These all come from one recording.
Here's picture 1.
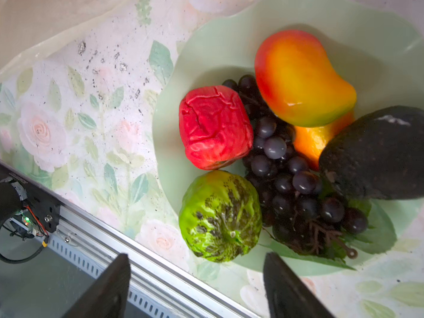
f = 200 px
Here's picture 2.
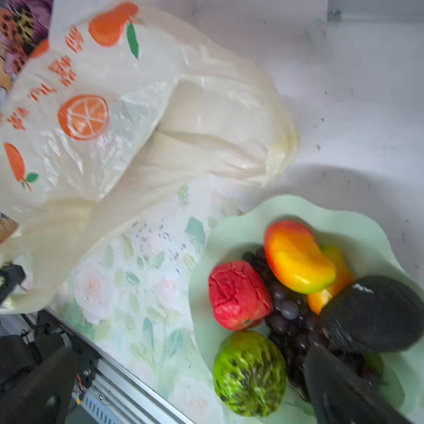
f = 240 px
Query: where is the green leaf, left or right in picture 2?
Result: left
